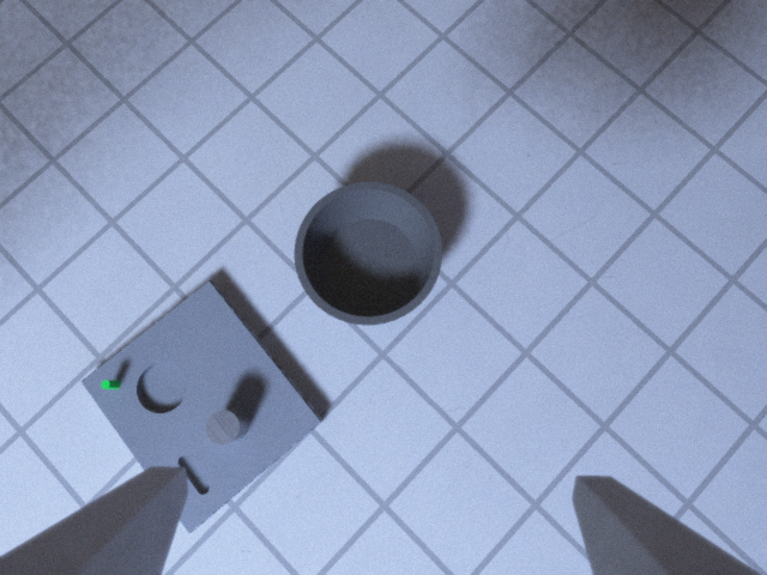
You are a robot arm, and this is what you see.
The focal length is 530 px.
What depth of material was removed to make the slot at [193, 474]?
0.3 centimeters
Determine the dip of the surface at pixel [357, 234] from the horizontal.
0°
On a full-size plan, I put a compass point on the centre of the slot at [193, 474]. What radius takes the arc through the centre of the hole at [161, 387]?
4.5 centimeters
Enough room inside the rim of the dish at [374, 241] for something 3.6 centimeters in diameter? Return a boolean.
True
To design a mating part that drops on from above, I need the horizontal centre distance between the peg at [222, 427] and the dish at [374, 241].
10.5 centimeters
